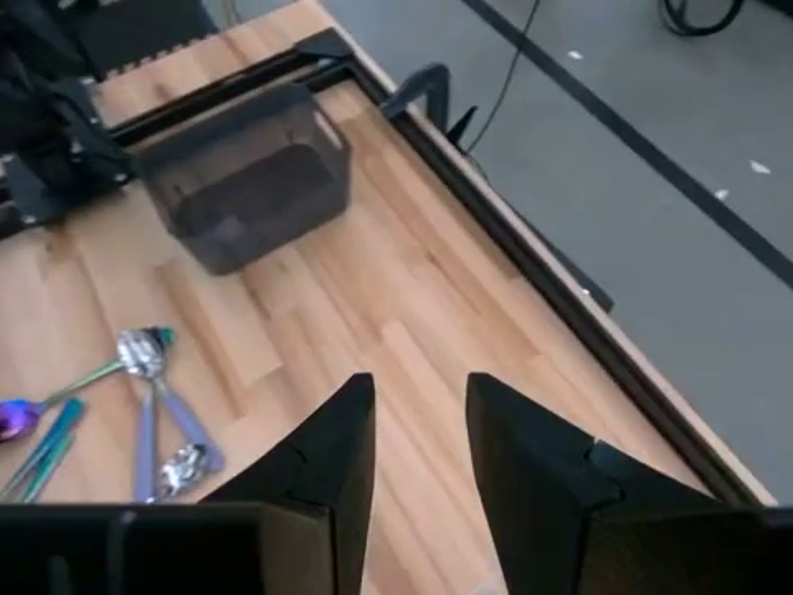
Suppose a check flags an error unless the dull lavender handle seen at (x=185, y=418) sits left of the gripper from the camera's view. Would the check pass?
yes
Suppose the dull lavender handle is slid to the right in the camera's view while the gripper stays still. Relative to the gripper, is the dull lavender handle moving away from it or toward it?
toward it
